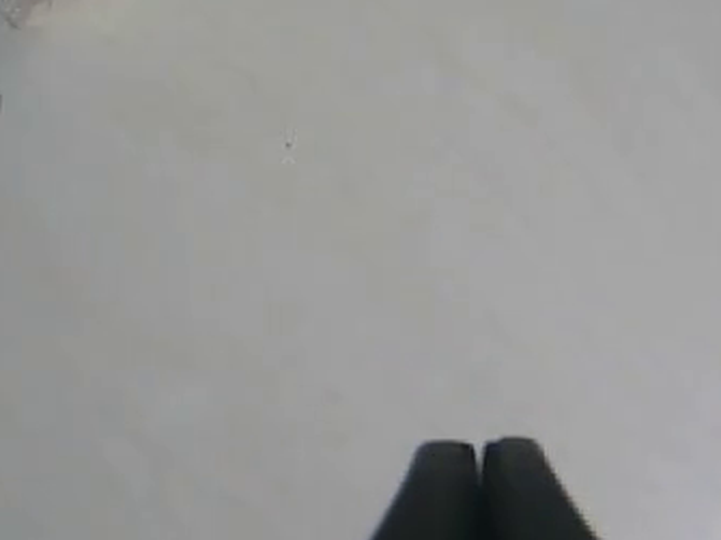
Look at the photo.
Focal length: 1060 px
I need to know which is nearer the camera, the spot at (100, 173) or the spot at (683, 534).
the spot at (100, 173)
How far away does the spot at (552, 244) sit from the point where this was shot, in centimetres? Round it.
29 cm
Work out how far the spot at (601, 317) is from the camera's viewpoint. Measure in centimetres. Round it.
29 cm
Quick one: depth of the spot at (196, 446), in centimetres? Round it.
29 cm
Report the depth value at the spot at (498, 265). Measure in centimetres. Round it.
29 cm
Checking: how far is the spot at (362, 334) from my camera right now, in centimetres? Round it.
28 cm
